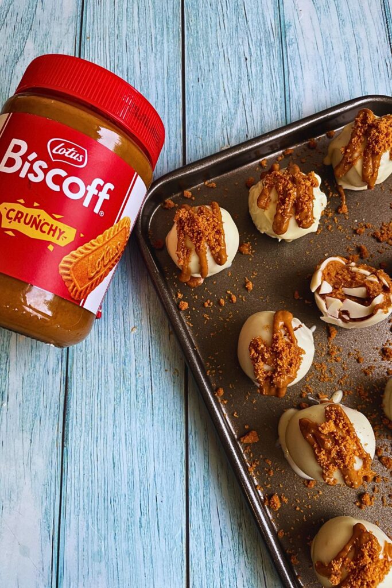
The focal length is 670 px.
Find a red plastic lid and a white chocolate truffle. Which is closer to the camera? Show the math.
Red plastic lid: pixel (99, 96), depth ≈ 29.6 cm
White chocolate truffle: pixel (303, 448), depth ≈ 33.4 cm
Comparison: 29.6 < 33.4
Closer to the camera: red plastic lid
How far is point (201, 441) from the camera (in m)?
0.360
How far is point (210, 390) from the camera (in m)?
0.354
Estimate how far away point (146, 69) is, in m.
0.386
